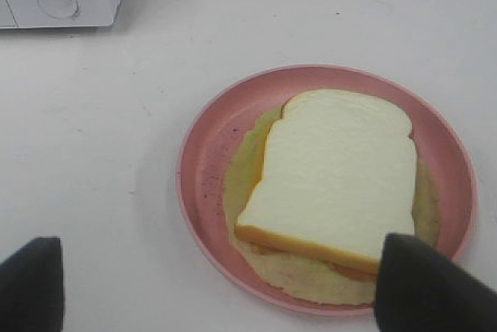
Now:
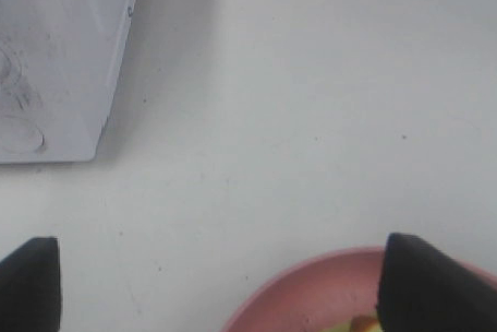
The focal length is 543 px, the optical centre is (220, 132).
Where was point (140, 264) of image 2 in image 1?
[148, 90]
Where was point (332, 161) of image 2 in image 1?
[285, 28]
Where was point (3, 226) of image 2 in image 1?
[50, 70]
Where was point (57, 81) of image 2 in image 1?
out of view
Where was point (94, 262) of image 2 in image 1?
[116, 89]
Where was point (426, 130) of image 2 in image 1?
[353, 8]
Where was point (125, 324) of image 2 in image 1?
[140, 121]
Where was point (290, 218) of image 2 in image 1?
[252, 62]
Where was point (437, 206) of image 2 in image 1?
[355, 53]
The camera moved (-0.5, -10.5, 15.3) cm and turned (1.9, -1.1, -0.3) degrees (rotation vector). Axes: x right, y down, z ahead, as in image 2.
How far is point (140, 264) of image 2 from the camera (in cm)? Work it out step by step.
Match in image 1: (148, 90)
Lens distortion: small
Without the rotation = (148, 90) rotated by (-1.9, 1.1, 0.3) degrees = (159, 108)
Shift in y = 108 - 264 = -156 px
Pixels from centre = 108 - 132 = -24 px
Depth = (focal length * move down - pixels from centre * move ahead) / shift = (543 * (-10.5) - (-24) * 15.3) / (-156) = (-5701.5 - (-367.2)) / (-156) = -5334.3 / (-156) = 34.2 cm
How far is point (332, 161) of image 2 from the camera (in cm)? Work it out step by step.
Match in image 1: (285, 28)
Lens distortion: small
Without the rotation = (285, 28) rotated by (-1.9, 1.1, 0.3) degrees = (296, 47)
Shift in y = 47 - 161 = -114 px
Pixels from centre = 47 - 132 = -85 px
Depth = (focal length * move down - pixels from centre * move ahead) / shift = (543 * (-10.5) - (-85) * 15.3) / (-114) = (-5701.5 - (-1300.5)) / (-114) = -4401 / (-114) = 38.6 cm
